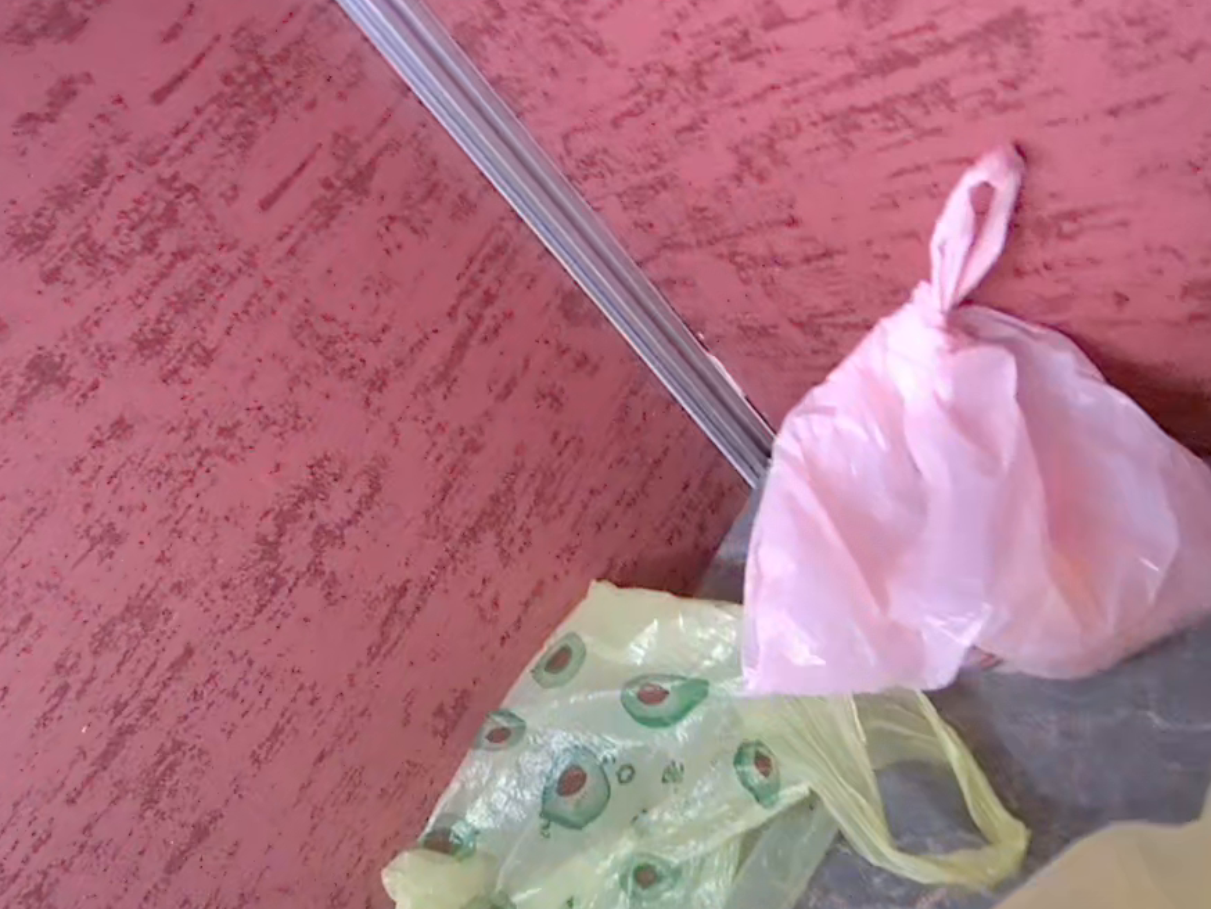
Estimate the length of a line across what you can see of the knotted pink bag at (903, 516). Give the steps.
Actual span ~ 22.9 cm
Edge pixels: (746, 618), (1109, 385)
Span in pixels = sqrt((1109 - 746)**2 + (618 - 385)**2) = 431 px
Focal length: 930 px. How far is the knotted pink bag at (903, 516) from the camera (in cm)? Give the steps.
Depth = focal length * actual span / span in pixels = 930 * 22.9 / 431 = 49.4 cm
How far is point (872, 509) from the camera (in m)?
0.511
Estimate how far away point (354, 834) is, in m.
0.700
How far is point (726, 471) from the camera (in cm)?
87.5
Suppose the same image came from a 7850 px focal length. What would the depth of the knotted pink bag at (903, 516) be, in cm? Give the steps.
Depth = focal length * actual span / span in pixels = 7850 * 22.9 / 431 = 417.1 cm
